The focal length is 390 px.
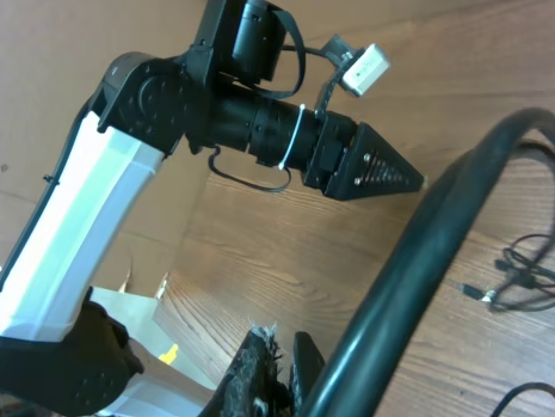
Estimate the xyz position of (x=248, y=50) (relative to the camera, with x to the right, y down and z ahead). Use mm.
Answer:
(-24, -130, 320)

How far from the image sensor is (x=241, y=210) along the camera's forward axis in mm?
919

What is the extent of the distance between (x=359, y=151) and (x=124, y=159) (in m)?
0.184

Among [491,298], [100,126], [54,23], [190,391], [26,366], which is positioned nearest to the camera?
[100,126]

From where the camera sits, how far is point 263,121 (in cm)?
33.3

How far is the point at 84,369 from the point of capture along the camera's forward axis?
1.094ft

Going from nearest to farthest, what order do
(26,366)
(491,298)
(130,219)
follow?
1. (26,366)
2. (491,298)
3. (130,219)

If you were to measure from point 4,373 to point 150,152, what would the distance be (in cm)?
20.2

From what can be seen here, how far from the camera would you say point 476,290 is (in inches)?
19.42

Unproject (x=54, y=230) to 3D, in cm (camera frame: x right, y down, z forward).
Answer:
(-16.8, 1.6, 29.6)

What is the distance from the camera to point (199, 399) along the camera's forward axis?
448 millimetres

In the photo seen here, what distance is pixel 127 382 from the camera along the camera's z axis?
1.185ft

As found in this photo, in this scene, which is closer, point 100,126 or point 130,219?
point 100,126

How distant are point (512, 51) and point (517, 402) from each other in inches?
18.88

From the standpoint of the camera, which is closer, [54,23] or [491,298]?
[491,298]

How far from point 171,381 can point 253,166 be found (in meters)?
0.597

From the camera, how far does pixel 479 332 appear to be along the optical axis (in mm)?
475

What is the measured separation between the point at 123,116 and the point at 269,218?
0.569 m

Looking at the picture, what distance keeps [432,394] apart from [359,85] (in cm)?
40.1

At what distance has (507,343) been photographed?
449 mm

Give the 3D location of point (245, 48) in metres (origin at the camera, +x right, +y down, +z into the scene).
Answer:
(-0.026, -0.132, 0.320)

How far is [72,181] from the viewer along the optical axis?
0.296m

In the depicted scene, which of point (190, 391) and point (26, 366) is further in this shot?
point (190, 391)
